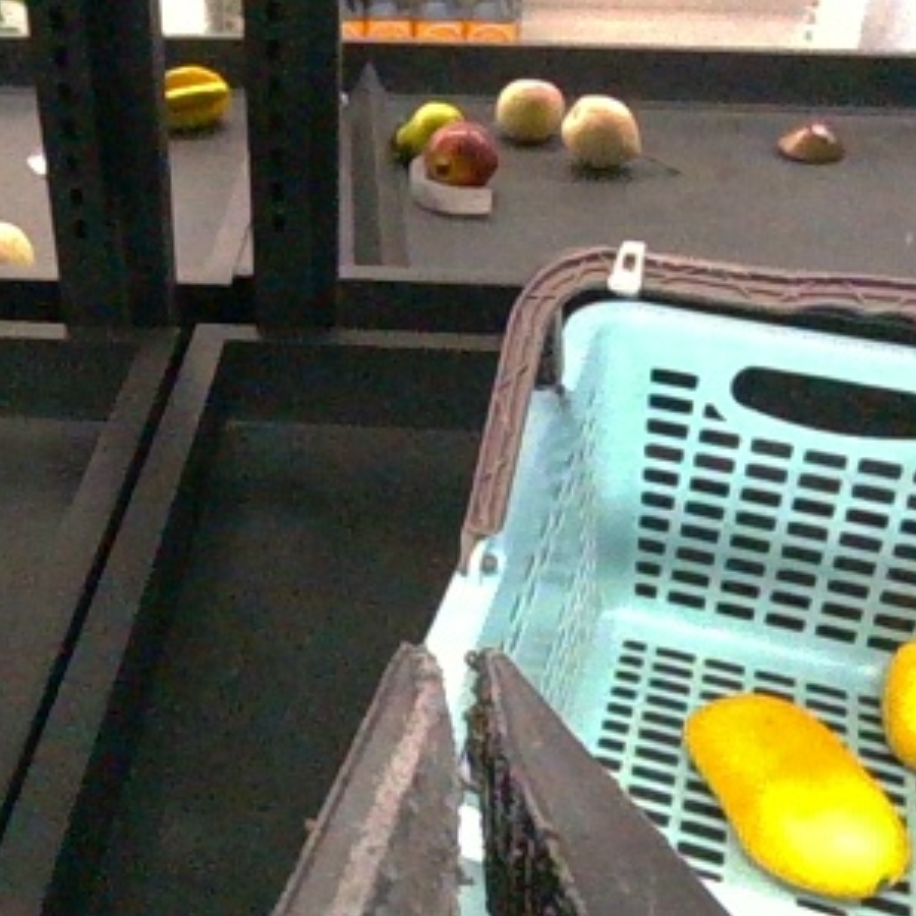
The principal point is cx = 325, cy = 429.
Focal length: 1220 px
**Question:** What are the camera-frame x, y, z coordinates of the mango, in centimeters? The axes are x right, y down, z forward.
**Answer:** [20.8, 16.3, 54.0]

